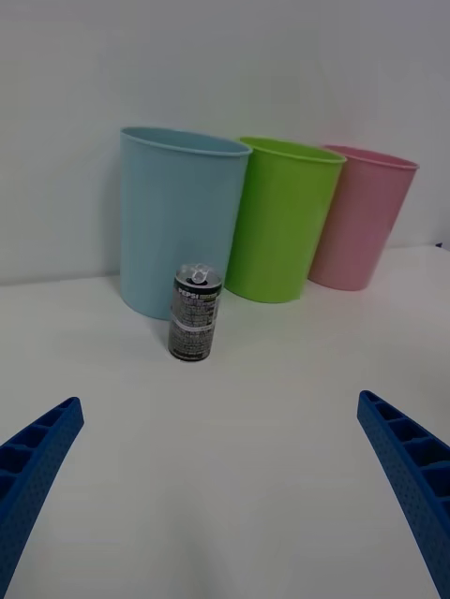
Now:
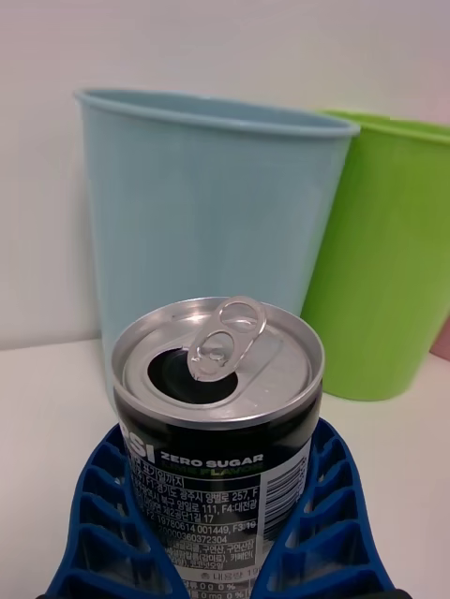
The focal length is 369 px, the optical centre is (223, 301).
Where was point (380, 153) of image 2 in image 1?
[266, 164]
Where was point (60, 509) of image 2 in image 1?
[114, 339]
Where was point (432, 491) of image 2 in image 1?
[301, 334]
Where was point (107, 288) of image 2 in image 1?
[134, 229]
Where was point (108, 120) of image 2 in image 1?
[144, 149]
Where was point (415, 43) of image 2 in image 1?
[292, 102]
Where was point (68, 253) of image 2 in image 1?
[97, 218]
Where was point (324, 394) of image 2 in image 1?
[249, 301]
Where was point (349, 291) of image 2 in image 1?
[257, 236]
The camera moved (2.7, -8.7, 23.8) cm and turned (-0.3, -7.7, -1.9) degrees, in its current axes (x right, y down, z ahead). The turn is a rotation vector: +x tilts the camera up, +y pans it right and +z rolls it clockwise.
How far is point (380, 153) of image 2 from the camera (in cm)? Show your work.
In image 1: (266, 164)
Lens distortion: small
With the camera's turn undone = (266, 164) rotated by (0.3, 7.7, 1.9) degrees = (322, 161)
Disparity in x = 322 - 380 = -58 px
Pixels from centre = 322 - 223 = 99 px
Depth = (focal length * move right - pixels from centre * move ahead) / disparity = (369 * 2.7 - 99 * 23.8) / (-58) = (996.3 - 2356.2) / (-58) = -1359.9 / (-58) = 23.4 cm
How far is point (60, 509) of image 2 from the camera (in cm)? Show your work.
In image 1: (114, 339)
Lens distortion: small
With the camera's turn undone = (114, 339) rotated by (0.3, 7.7, 1.9) degrees = (165, 333)
Disparity in y = 333 - 509 = -176 px
Pixels from centre = 333 - 301 = 32 px
Depth = (focal length * move down - pixels from centre * move ahead) / disparity = (369 * (-8.7) - 32 * 23.8) / (-176) = (-3210.3 - 761.6) / (-176) = -3971.9 / (-176) = 22.6 cm
